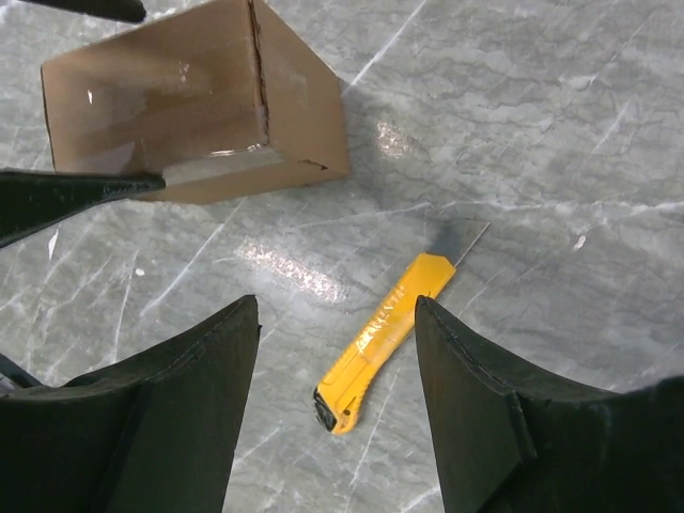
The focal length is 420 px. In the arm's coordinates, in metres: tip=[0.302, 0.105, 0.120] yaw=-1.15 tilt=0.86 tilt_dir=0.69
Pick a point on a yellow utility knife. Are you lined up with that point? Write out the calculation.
Yellow utility knife: pixel (338, 394)
Where the gripper would land, going straight down: (397, 274)
Error right in the picture ≈ -0.034 m
Error up in the picture ≈ -0.074 m
Picture right, in the arm's axes = (cos(yaw), sin(yaw)) = (cos(-1.15), sin(-1.15)) = (0.408, -0.913)
Picture up, in the arm's axes = (-sin(yaw), cos(yaw)) = (0.913, 0.408)
Move = error right × picture right + error up × picture up = -0.034 × (0.408, -0.913) + (-0.074) × (0.913, 0.408) = (-0.081, 0.001) m
Target = tip + move = (0.302, 0.105) + (-0.081, 0.001) = (0.221, 0.106) m
Length of the move = √((-0.081)² + 0.001²) = 0.081 m
Lined up (within 0.02 m)? 0.081 ≥ 0.02, so no
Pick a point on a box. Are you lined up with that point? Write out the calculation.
Box: pixel (210, 96)
Where the gripper would land, going straight down: (397, 274)
Error right in the picture ≈ -0.053 m
Error up in the picture ≈ 0.078 m
Picture right, in the arm's axes = (cos(yaw), sin(yaw)) = (cos(-1.15), sin(-1.15)) = (0.408, -0.913)
Picture up, in the arm's axes = (-sin(yaw), cos(yaw)) = (0.913, 0.408)
Move = error right × picture right + error up × picture up = -0.053 × (0.408, -0.913) + 0.078 × (0.913, 0.408) = (0.050, 0.080) m
Target = tip + move = (0.302, 0.105) + (0.050, 0.080) = (0.352, 0.185) m
Length of the move = √(0.050² + 0.080²) = 0.094 m
Lined up (within 0.02 m)? 0.094 ≥ 0.02, so no
